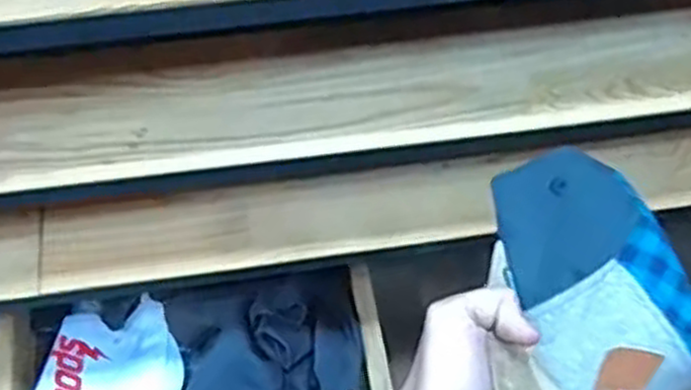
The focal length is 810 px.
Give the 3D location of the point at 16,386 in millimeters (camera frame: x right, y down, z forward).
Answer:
(-538, 314, 1313)

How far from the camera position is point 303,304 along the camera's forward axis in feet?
4.260

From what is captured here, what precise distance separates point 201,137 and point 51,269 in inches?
12.46

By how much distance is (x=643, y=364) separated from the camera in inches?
18.09

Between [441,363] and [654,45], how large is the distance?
67.1cm

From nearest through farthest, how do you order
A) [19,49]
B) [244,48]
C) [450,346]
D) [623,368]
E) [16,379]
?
1. [450,346]
2. [623,368]
3. [19,49]
4. [244,48]
5. [16,379]

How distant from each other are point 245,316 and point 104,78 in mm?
494

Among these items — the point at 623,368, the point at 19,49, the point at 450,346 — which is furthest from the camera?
the point at 19,49

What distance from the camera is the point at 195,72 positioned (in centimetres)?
94.4

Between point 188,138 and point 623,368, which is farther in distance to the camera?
point 188,138

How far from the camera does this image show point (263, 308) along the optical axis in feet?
4.201

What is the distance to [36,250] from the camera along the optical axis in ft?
3.458

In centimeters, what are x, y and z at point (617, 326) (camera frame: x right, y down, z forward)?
(15.3, 7.4, 44.8)

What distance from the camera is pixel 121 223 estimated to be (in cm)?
107.8

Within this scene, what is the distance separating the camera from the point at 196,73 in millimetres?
943

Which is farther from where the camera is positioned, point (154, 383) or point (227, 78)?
point (154, 383)

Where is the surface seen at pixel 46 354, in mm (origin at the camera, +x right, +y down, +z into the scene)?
(-518, 276, 1392)

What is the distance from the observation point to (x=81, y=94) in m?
0.906

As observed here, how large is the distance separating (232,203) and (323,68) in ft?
0.779

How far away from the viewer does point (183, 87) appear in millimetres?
924

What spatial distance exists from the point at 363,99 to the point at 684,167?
0.517 metres

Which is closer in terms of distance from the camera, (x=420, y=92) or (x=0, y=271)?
(x=420, y=92)

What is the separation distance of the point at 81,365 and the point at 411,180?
697 mm
